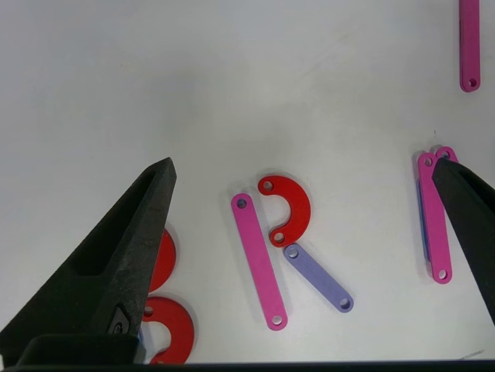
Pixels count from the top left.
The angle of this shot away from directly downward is 2 deg.
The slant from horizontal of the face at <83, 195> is 0 deg.
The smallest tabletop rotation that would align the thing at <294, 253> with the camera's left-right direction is 45 deg.
